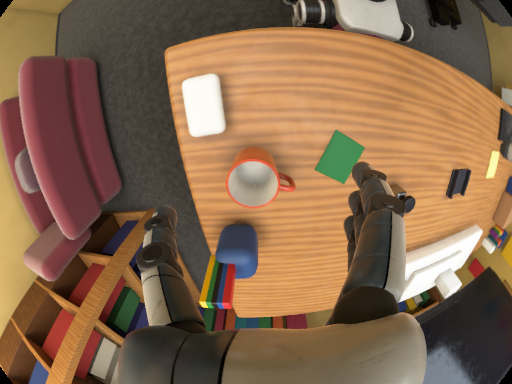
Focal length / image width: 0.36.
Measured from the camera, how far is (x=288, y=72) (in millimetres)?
300

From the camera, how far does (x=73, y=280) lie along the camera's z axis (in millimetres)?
743

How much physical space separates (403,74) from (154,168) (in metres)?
1.396

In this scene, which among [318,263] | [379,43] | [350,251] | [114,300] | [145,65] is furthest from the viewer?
[145,65]

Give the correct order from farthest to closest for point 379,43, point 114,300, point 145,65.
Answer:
point 145,65
point 114,300
point 379,43

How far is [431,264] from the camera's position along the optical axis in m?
0.457

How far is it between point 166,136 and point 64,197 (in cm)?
74.5

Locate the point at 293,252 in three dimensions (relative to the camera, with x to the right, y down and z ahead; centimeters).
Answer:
(10.7, 17.3, 50.7)

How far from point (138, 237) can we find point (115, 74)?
1.137m

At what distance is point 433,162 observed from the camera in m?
0.365

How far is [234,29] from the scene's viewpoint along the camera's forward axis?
774 mm

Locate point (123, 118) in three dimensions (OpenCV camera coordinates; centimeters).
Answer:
(-92.3, -51.2, 100.2)

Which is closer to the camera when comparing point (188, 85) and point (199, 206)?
point (188, 85)

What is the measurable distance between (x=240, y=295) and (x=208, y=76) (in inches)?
26.86

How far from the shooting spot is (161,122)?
1032mm

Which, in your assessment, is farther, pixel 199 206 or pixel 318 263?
pixel 318 263

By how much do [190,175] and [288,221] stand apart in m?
0.259

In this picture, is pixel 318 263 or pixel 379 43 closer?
pixel 379 43

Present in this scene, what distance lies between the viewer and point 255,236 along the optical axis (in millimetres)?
420

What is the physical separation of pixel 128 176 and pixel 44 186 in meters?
0.718

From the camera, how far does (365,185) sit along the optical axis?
9.0 centimetres

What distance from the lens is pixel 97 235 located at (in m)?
1.090

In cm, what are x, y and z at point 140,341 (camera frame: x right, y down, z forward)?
(-2.9, 3.7, 2.9)
